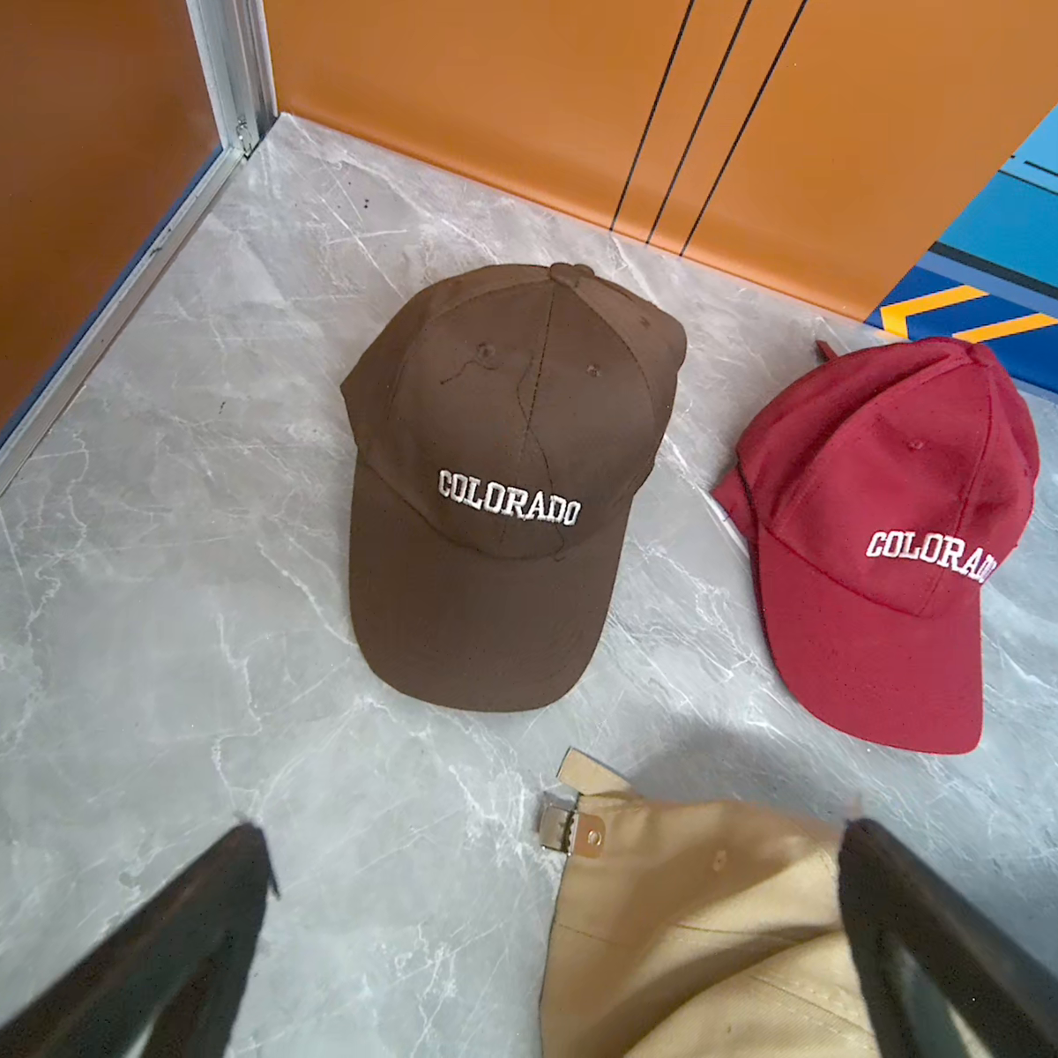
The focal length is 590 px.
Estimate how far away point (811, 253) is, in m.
0.561
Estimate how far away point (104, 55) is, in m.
0.367
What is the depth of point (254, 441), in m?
0.373
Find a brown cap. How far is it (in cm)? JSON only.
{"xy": [510, 391], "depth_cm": 28.2}
